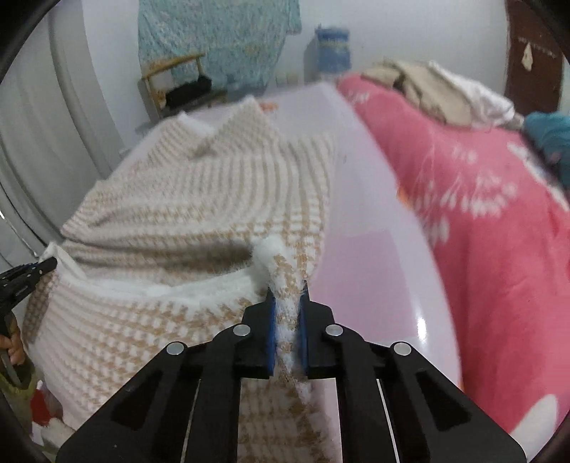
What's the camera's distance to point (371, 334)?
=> The camera is 12.5cm from point (371, 334).
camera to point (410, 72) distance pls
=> Estimated at 34.9cm.
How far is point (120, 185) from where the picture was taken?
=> Around 25.1cm.
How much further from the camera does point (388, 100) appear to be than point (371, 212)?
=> My estimate is 15.2cm.
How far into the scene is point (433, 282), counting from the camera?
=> That's 14.3cm.
